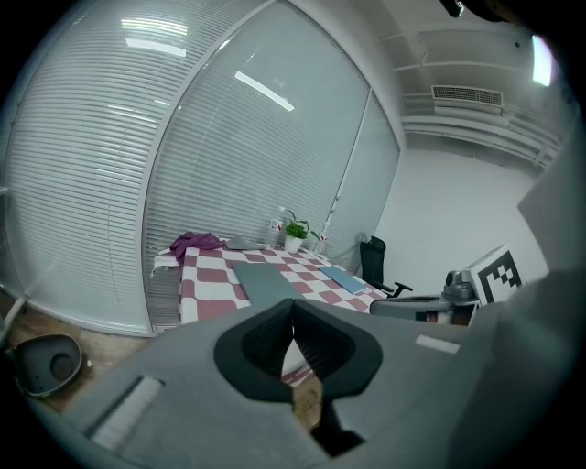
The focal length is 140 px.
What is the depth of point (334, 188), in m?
1.006
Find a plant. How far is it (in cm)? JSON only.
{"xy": [298, 228], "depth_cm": 78.6}
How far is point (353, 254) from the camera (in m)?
1.621
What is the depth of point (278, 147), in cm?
66.6
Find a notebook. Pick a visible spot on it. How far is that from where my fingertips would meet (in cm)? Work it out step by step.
Where the fingertips would meet: at (301, 296), depth ≈ 11.0 cm
Notebook: at (339, 276), depth ≈ 66.3 cm
Ahead = object depth - fingertip depth = 66.3 - 11.0 = 55.3 cm
Right of the fingertips ≈ 23.0 cm
Down from the fingertips ≈ 16.3 cm
Straight-line distance = sqrt(ahead^2 + right^2 + down^2) = sqrt(55.3^2 + 23.0^2 + 16.3^2) = 62.1 cm
